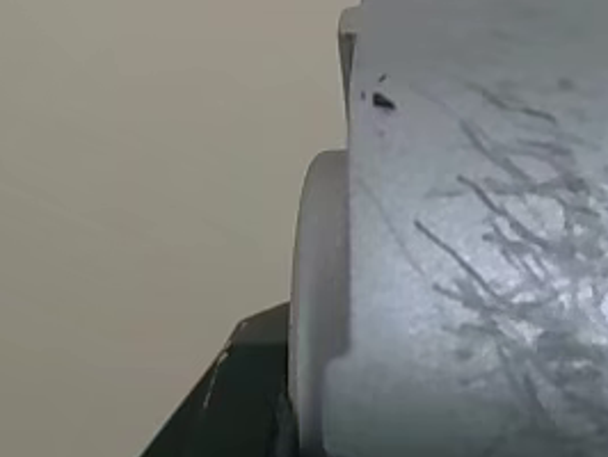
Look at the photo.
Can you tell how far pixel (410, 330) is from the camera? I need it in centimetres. 6.8 centimetres.
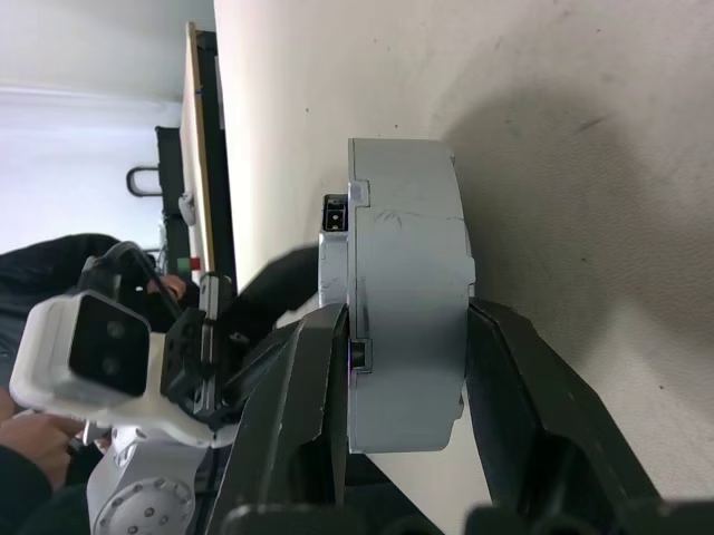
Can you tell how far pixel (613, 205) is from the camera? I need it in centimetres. 9.5 centimetres.
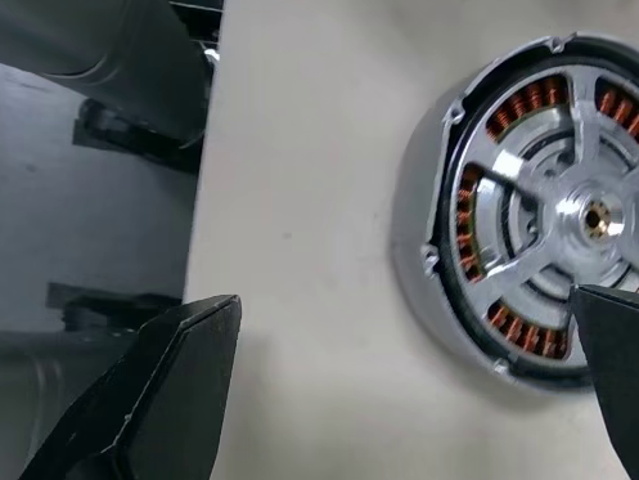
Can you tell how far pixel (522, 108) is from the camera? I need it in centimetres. 13.2 centimetres.
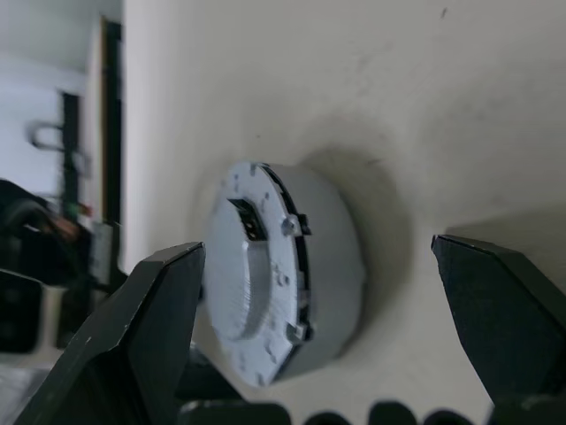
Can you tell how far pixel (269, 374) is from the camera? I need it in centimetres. 12.1 centimetres.
